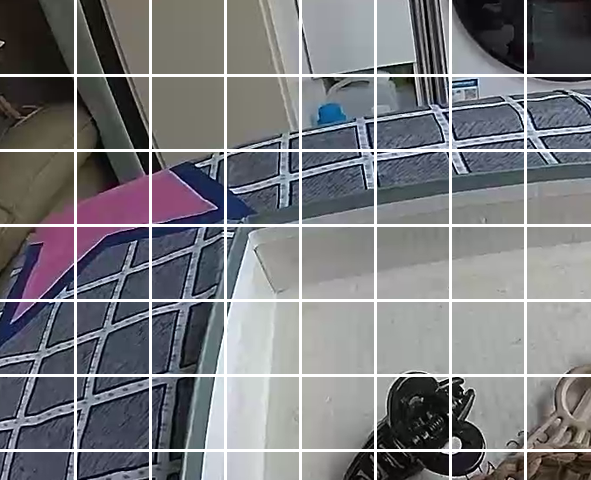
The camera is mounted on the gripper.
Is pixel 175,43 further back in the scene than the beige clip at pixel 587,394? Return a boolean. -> true
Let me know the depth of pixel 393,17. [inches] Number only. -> 42.8
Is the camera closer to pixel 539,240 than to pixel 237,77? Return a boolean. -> true
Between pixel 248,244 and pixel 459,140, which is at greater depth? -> pixel 459,140
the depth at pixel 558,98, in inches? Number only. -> 11.1
